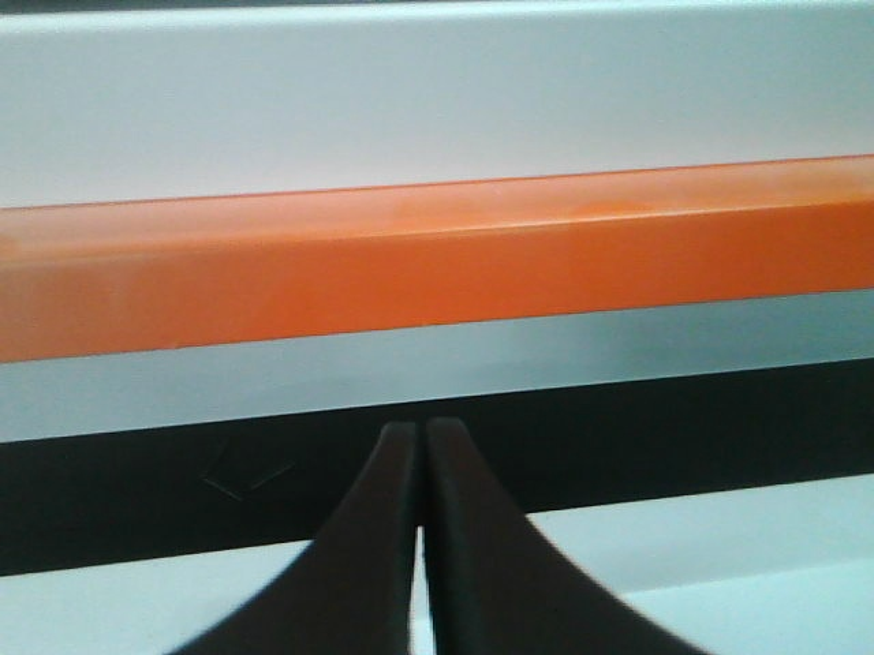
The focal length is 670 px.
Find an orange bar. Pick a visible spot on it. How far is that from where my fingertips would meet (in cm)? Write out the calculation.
Where the fingertips would meet: at (424, 465), depth ~ 12.0 cm
Orange bar: at (161, 273), depth ~ 13.5 cm
Forward = object depth - fingertip depth = 13.5 - 12.0 = 1.5 cm
Right of the fingertips ~ -5.2 cm
Down from the fingertips ~ -3.5 cm
Total distance = sqrt(forward**2 + right**2 + down**2) = sqrt(1.5**2 + (-5.2)**2 + (-3.5)**2) = 6.4 cm
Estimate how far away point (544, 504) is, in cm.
24.8
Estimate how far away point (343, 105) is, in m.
0.145
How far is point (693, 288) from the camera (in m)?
0.154
